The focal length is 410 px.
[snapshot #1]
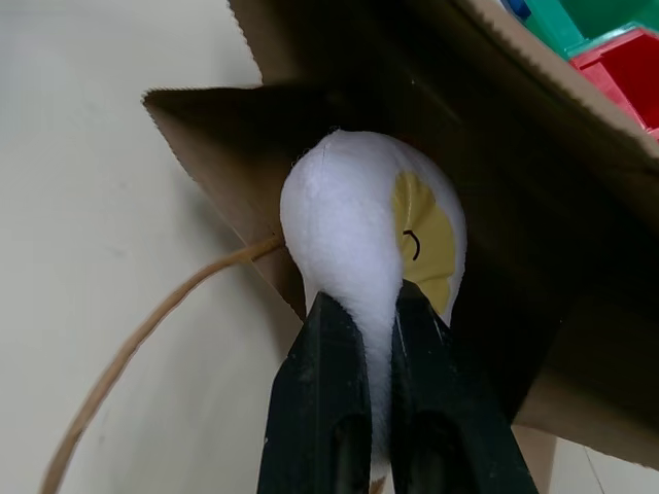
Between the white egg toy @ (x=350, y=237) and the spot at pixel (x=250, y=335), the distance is 10.6 cm.
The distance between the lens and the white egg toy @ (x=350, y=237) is 7.5 cm.
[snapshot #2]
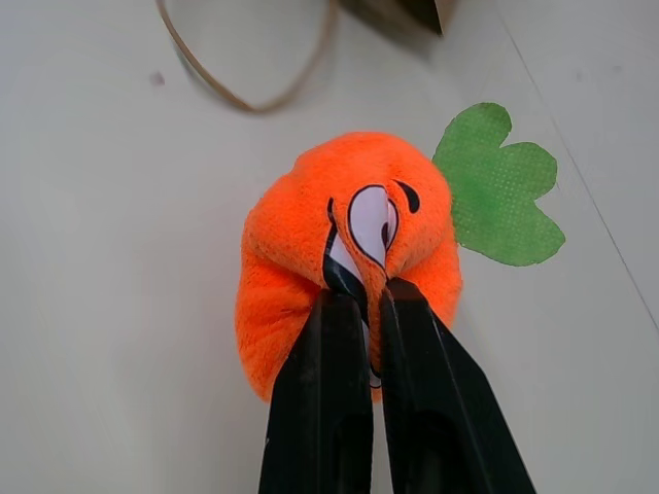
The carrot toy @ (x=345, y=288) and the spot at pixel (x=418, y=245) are 2.4 cm apart.
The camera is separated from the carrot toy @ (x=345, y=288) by 8.6 cm.
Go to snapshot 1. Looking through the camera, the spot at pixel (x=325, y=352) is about 6.4 cm away.
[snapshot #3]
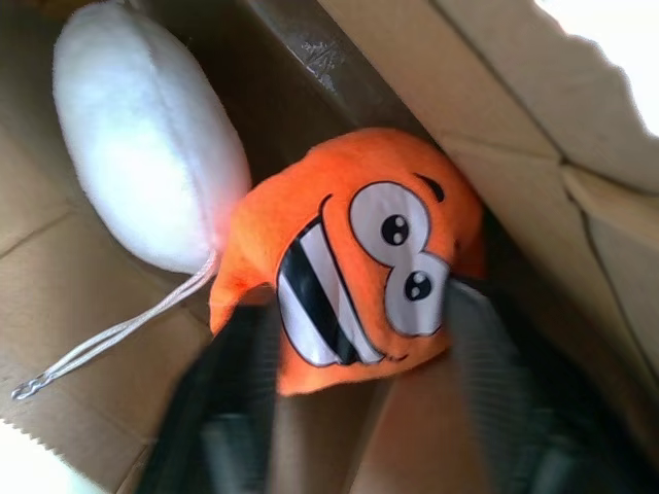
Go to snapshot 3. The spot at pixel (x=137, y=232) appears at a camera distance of 11.7 cm.
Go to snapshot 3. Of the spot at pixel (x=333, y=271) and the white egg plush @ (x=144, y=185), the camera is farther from the white egg plush @ (x=144, y=185).
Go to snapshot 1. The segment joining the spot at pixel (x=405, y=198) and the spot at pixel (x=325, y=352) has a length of 4.5 cm.
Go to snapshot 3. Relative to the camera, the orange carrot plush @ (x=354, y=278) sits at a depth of 9.3 cm.
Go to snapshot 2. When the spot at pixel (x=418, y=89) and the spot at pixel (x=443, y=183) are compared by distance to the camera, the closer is the spot at pixel (x=443, y=183).
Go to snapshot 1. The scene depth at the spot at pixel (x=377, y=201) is 8.2 cm.
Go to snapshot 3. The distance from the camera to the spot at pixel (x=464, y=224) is 10.4 cm.
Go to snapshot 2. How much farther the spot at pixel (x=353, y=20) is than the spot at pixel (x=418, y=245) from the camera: 13.8 cm.
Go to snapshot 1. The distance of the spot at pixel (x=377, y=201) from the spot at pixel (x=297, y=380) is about 3.8 cm.
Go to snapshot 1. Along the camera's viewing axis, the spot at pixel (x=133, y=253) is 16.4 cm out.
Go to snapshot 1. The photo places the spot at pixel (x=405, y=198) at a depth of 9.4 cm.
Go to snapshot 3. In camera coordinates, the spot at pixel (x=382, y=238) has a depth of 9.5 cm.
